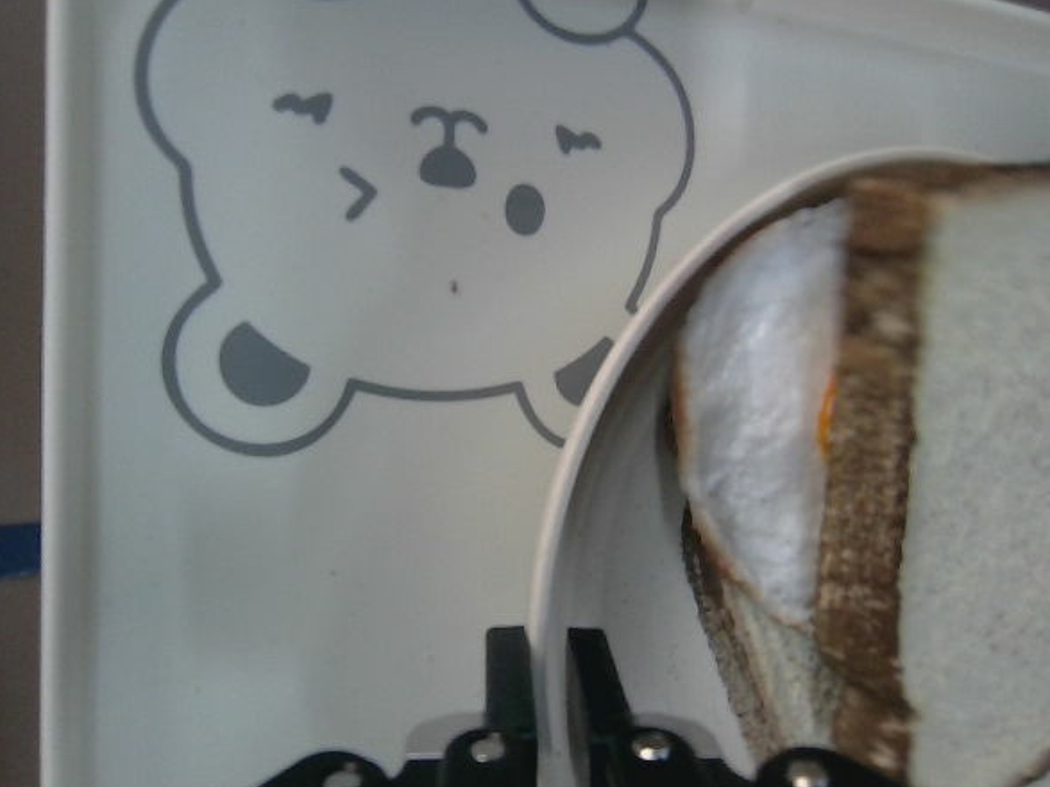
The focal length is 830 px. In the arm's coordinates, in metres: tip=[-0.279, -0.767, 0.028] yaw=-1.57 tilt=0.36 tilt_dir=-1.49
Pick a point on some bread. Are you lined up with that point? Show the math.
Bread: at (909, 664)
Going straight down, the gripper lands at: (489, 628)
Gap right in the picture ≈ 0.070 m
Gap up in the picture ≈ 0.001 m
Picture right, in the arm's axes = (cos(yaw), sin(yaw)) = (cos(-1.57), sin(-1.57)) = (0.001, -1.000)
Picture up, in the arm's axes = (-sin(yaw), cos(yaw)) = (1.000, 0.001)
Move = gap right · picture right + gap up · picture up = 0.070 · (0.001, -1.000) + 0.001 · (1.000, 0.001) = (0.001, -0.070) m
Target = tip + move = (-0.279, -0.767) + (0.001, -0.070) = (-0.278, -0.837) m
Length of the move = √(0.001² + (-0.070)²) = 0.070 m
Lined up (within 0.02 m)? 0.070 ≥ 0.02, so no
